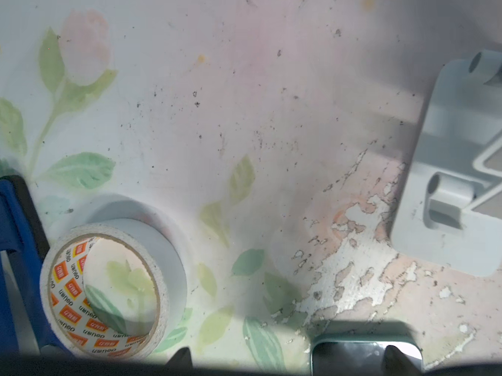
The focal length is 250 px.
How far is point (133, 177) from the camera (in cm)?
17.9
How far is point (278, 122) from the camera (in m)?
0.164
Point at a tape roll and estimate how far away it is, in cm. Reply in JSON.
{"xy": [95, 333], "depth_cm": 18.4}
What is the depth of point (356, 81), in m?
0.156
